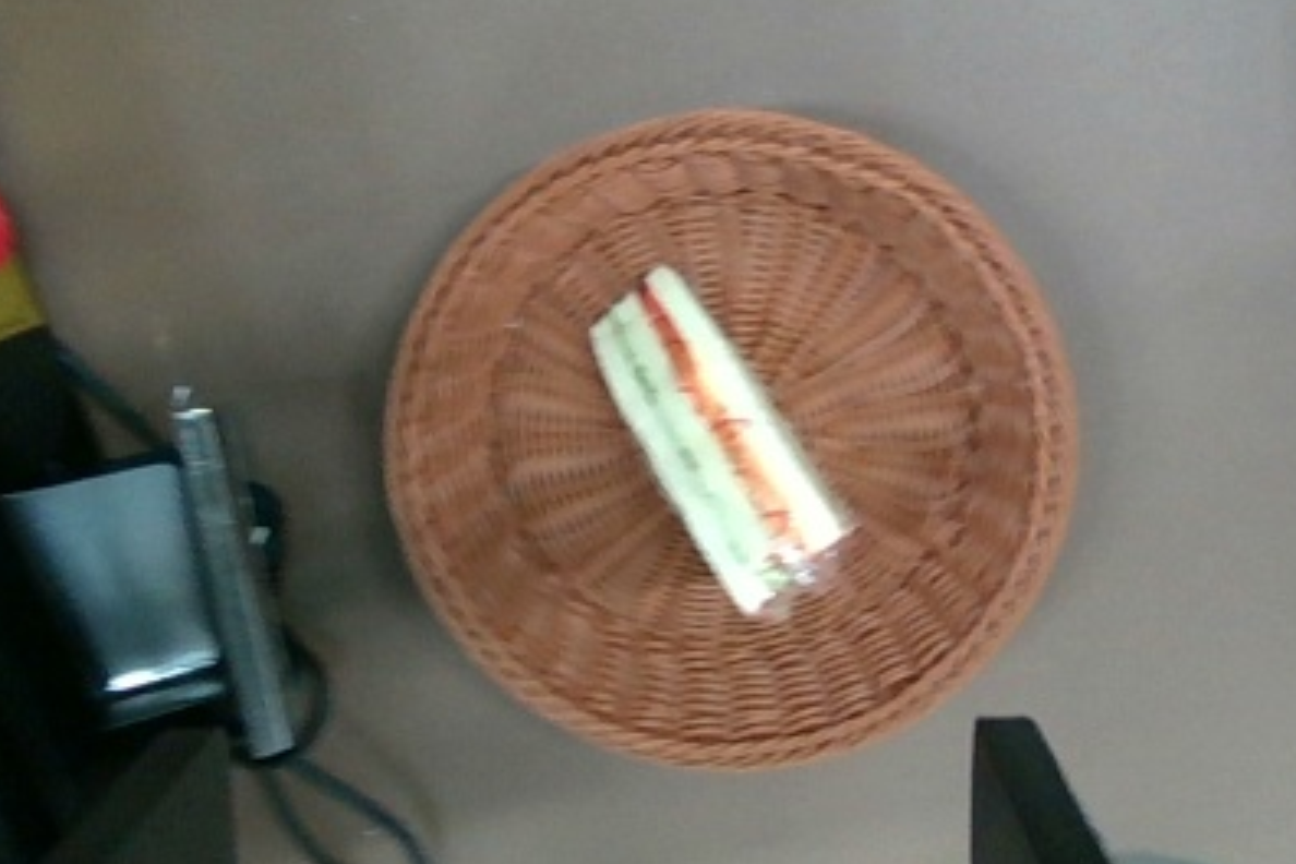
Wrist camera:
Any idea how wide the round reddish-brown wicker basket at pixel <502, 564> is?
1) 0.069 m
2) 0.142 m
3) 0.293 m
4) 0.034 m
Answer: 3
If you measured from the camera, would the sandwich at pixel <715, 440> or the round reddish-brown wicker basket at pixel <502, 564> be closer?
1) the round reddish-brown wicker basket
2) the sandwich
Answer: 2
